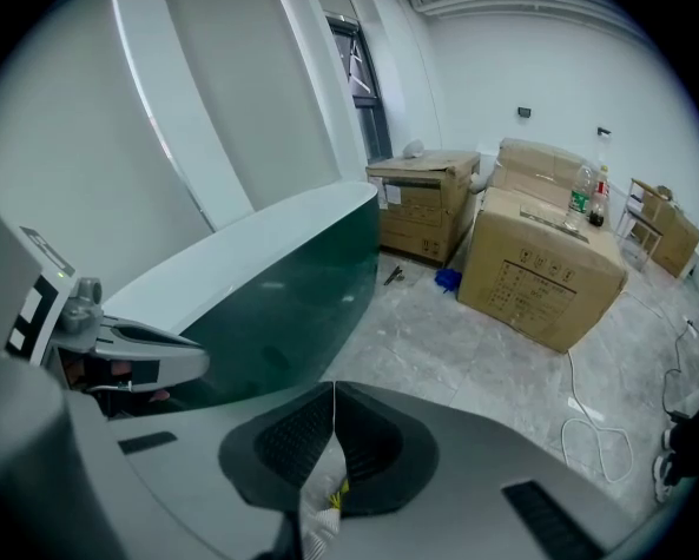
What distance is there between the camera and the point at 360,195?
0.731 meters

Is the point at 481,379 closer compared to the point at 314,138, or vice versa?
the point at 481,379

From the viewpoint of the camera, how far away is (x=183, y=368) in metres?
0.112

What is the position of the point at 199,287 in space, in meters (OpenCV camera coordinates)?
(-0.666, 0.022, 0.649)

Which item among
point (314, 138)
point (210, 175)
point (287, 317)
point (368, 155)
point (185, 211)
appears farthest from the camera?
point (368, 155)

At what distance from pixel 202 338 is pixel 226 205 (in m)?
0.758

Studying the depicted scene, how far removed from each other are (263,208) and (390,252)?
2.793ft

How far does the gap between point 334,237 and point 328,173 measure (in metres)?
1.077

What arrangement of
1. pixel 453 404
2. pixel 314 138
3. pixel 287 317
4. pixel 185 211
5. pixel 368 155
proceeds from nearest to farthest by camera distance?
pixel 287 317
pixel 453 404
pixel 185 211
pixel 314 138
pixel 368 155

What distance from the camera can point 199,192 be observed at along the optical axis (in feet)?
1.975

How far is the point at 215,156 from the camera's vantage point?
59.1 centimetres

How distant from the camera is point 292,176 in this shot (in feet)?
3.465

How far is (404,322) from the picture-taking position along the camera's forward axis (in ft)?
2.615

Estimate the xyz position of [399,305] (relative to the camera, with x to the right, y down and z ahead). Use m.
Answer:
(0.248, 0.128, 0.873)

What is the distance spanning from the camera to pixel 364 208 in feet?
1.715

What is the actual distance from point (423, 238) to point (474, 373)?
0.686m

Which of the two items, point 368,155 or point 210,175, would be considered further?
point 368,155

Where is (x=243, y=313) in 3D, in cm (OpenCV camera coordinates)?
(-18.0, 5.5, 27.0)

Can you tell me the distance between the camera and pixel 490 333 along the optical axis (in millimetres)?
655

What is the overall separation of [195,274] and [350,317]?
71.3cm

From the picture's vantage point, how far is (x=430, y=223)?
0.843 m

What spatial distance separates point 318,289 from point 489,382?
0.706 meters

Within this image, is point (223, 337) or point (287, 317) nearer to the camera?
point (223, 337)
